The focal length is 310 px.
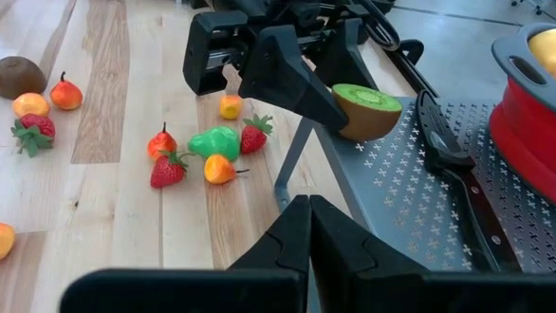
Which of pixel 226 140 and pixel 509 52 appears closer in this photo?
pixel 509 52

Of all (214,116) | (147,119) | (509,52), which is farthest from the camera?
(214,116)

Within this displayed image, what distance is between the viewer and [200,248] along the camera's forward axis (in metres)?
0.294

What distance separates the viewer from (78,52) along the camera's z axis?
432 mm

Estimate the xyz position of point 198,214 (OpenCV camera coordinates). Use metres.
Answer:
(-0.081, 0.060, 0.316)

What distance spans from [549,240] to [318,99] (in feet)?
0.607

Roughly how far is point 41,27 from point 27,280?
381 millimetres

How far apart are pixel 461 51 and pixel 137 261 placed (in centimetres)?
351.1

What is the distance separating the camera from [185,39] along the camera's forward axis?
514 millimetres

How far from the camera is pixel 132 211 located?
0.990ft

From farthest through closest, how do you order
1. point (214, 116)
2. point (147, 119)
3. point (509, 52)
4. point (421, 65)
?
point (421, 65) → point (214, 116) → point (147, 119) → point (509, 52)

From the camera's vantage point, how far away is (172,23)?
537 millimetres

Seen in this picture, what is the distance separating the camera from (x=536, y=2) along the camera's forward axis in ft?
15.048

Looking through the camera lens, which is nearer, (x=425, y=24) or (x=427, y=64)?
(x=427, y=64)

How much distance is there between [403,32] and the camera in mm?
2949

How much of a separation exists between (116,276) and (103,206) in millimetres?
306

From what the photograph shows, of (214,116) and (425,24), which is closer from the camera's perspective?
(214,116)

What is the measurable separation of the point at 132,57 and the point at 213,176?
25.3 cm

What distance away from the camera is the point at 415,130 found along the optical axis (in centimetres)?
26.3

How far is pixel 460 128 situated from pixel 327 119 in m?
0.148

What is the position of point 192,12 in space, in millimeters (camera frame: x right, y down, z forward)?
(-161, -269, 575)

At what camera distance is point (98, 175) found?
31.7 centimetres

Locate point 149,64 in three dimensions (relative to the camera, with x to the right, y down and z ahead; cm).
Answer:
(-18.8, -13.4, 45.0)
